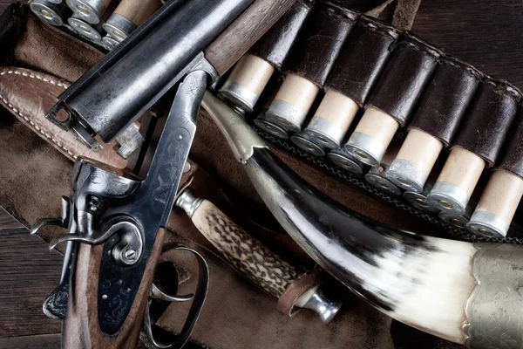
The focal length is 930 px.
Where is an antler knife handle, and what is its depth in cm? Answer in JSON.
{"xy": [256, 259], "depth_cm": 53.4}
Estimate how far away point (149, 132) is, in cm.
49.7
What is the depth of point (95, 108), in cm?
44.7
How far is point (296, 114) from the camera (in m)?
0.521
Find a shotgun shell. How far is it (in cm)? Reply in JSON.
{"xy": [415, 160], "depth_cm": 51.1}
